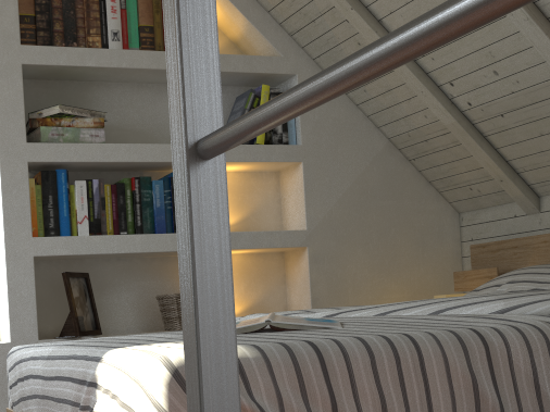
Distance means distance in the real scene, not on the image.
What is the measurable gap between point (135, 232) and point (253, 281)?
0.58 meters

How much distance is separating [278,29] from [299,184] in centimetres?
58

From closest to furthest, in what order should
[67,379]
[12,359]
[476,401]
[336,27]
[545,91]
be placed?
1. [476,401]
2. [67,379]
3. [12,359]
4. [545,91]
5. [336,27]

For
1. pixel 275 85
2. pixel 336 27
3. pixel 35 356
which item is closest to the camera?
pixel 35 356

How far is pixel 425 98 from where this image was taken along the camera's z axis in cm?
340

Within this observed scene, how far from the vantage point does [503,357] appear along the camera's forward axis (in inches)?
65.6

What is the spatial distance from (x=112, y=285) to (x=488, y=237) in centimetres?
146

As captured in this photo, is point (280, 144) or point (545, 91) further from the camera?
point (280, 144)

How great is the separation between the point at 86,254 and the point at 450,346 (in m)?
1.91

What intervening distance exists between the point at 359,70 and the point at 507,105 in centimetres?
283

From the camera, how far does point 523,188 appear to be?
348 centimetres

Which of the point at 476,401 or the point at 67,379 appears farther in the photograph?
the point at 67,379

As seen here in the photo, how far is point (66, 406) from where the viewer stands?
1.91 m

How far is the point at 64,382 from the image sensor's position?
6.35 feet

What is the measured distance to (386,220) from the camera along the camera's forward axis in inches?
149

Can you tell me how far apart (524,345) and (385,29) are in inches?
71.7

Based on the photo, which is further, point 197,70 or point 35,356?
point 35,356

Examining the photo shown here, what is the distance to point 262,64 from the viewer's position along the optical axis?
365 cm

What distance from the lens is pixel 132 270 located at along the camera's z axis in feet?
11.6

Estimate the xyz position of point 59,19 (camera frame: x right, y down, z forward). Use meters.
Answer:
(-0.75, -0.65, 3.38)

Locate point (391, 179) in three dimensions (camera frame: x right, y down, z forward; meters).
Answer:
(0.46, -0.10, 3.83)

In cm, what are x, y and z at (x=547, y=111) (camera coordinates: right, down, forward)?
(85, -29, 312)

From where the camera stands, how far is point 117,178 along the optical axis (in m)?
3.57
